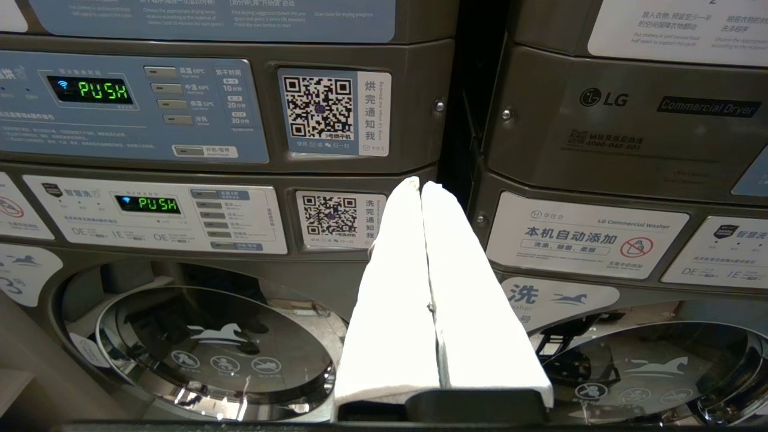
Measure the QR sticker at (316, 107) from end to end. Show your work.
Real size ≈ 6.0 cm
Opposite edges: (287, 106), (353, 109)
Size in the image = √((353 − 287)² + (109 − 106)²) = 66 px
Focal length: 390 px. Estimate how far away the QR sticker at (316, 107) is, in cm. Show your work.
Distance = focal length × real size / size in the image = 390 × 6.0 / 66 = 35.5 cm
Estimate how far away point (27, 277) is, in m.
0.58
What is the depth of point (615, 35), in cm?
29.9
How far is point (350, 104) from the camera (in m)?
0.36
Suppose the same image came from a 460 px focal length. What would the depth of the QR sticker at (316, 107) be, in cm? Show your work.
Distance = focal length × real size / size in the image = 460 × 6.0 / 66 = 41.8 cm
